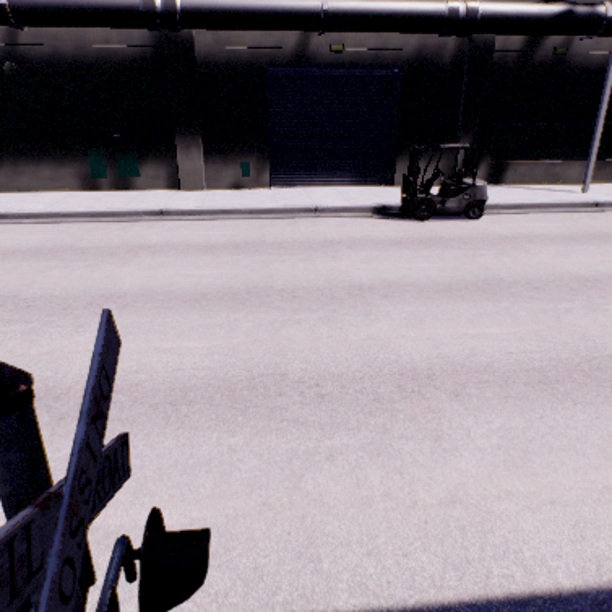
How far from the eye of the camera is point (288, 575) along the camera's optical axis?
4.16 metres

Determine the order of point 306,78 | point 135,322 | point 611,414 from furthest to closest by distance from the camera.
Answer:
point 306,78 → point 135,322 → point 611,414

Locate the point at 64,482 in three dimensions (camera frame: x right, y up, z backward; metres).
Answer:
(-0.52, -0.38, -1.09)

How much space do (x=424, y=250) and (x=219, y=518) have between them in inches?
398

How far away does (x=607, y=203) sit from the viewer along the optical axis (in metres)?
18.5

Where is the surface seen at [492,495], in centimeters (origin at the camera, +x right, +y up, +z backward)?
(185, -189, -504)

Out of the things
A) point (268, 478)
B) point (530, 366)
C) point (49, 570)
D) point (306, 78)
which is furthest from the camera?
point (306, 78)

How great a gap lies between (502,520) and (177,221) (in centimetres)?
1401

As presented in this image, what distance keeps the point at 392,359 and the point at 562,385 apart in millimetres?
2349

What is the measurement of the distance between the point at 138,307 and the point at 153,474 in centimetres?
496

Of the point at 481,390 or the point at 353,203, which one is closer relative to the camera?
the point at 481,390

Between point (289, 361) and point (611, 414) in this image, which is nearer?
point (611, 414)

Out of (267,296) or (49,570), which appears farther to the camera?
(267,296)

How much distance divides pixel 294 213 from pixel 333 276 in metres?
6.52

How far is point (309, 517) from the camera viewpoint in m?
4.77

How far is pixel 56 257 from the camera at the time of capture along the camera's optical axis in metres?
12.8

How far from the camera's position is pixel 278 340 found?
840 centimetres

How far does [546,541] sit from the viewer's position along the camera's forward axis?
450 cm

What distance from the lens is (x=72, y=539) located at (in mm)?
1048

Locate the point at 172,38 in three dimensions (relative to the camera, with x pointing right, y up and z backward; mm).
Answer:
(-4613, 9218, -18524)

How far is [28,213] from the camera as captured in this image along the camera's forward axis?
54.1 ft

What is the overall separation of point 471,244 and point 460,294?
416 centimetres

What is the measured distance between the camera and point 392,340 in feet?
27.6
